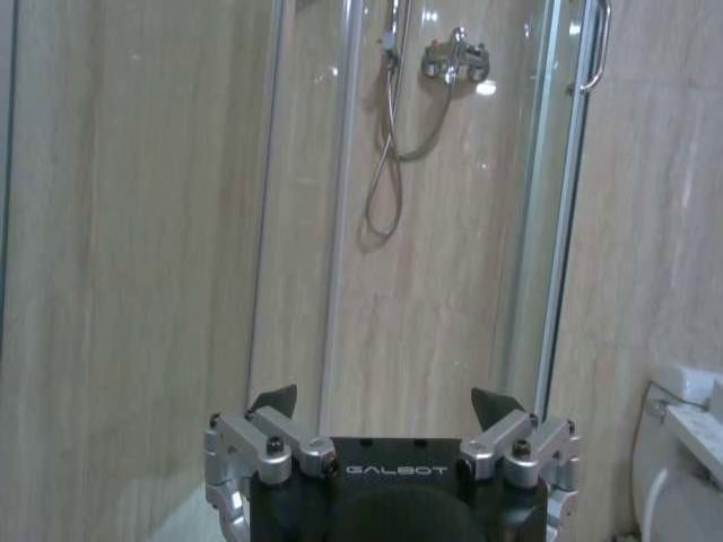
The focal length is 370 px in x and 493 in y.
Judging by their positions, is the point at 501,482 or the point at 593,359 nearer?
the point at 501,482

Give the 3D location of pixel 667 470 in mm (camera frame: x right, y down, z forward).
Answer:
(707, 356, 864)

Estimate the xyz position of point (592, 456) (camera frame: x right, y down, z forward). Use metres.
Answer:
(0.639, 0.399, 1.039)

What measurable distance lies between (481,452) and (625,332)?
1201 mm

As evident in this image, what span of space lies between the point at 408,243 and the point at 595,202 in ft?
1.858

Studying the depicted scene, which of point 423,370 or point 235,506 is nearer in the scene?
point 235,506

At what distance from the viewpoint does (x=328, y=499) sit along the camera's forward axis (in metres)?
0.124

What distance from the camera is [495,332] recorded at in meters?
1.132

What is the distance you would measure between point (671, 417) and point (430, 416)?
1.976 feet

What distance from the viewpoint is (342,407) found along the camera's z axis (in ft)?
3.953

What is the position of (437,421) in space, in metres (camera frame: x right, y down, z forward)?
(0.220, 0.358, 1.157)

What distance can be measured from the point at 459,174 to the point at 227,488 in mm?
1094

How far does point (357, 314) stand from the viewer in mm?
1197

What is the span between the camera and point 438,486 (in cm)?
12.8

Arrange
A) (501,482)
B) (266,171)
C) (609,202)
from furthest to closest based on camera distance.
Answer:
(609,202), (266,171), (501,482)

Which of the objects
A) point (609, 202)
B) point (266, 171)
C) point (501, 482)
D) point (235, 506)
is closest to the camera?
point (501, 482)

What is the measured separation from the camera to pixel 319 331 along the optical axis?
470 millimetres

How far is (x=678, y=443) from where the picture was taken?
84.8 centimetres

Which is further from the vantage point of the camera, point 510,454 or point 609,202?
point 609,202

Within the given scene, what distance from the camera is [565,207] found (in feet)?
2.408

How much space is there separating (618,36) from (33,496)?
150.9 cm

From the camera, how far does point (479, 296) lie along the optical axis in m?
1.138

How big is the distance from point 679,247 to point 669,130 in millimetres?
258
